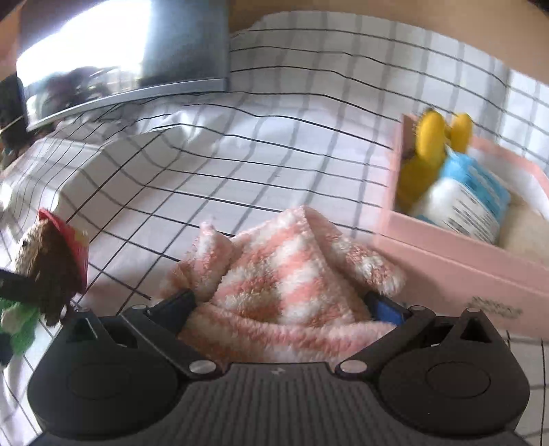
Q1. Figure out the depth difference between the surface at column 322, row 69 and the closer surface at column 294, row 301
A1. The range offset of the surface at column 322, row 69 beyond the surface at column 294, row 301 is 17.1 cm.

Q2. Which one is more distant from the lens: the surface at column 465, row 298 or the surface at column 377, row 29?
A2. Of the surface at column 465, row 298 and the surface at column 377, row 29, the one sitting further away is the surface at column 377, row 29.

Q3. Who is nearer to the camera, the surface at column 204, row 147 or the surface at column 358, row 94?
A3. From the camera's viewpoint, the closer of the surface at column 204, row 147 and the surface at column 358, row 94 is the surface at column 358, row 94.

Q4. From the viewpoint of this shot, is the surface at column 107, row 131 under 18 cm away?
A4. nope

